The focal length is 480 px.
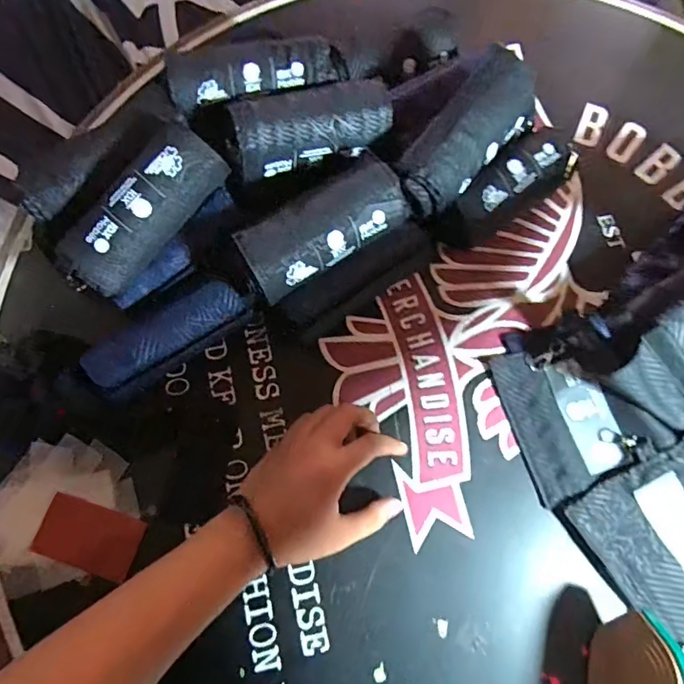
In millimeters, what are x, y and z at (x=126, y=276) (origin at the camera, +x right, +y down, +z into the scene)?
(-176, -53, 391)

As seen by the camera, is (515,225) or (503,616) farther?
(515,225)

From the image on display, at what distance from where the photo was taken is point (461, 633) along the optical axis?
398mm

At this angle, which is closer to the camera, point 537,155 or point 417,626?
point 417,626

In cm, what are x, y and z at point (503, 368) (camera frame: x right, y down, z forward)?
(15.3, 2.5, 45.6)

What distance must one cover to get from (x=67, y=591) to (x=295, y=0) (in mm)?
644

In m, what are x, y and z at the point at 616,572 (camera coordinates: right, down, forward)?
(0.227, 0.190, 0.398)

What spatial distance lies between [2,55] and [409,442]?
992 millimetres

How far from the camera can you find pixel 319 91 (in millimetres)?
424

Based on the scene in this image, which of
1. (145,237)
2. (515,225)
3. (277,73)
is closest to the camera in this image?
(145,237)

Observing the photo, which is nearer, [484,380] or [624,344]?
[624,344]

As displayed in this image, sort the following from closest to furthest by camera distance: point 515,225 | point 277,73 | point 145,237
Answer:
point 145,237, point 277,73, point 515,225

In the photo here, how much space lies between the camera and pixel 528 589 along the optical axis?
1.337 ft

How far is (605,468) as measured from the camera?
0.421 metres

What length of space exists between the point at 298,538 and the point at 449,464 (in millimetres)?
150

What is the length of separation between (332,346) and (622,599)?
0.319m

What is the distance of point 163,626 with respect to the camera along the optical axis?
32.6 cm

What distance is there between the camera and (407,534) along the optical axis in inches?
16.47

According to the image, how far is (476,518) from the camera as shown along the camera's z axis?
423mm

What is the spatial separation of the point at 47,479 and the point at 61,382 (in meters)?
0.085

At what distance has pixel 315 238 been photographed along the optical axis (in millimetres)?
386

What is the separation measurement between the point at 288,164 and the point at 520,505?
0.366 meters

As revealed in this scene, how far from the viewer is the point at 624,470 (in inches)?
16.39
